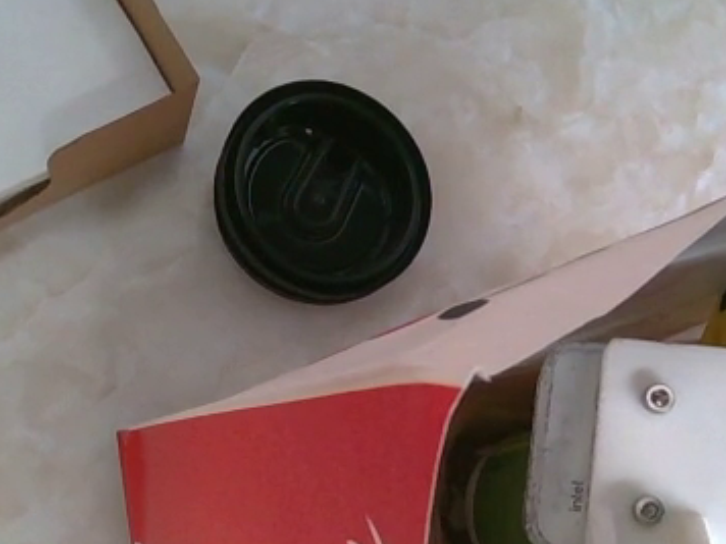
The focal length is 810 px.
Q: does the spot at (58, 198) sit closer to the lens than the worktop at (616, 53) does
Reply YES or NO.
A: YES
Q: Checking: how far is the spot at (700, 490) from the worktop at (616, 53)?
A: 35.1 cm
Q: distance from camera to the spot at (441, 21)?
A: 40.9 cm
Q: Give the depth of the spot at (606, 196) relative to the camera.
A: 41.7 cm
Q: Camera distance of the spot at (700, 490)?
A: 13.4 cm
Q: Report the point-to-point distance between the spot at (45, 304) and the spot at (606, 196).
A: 27.3 cm
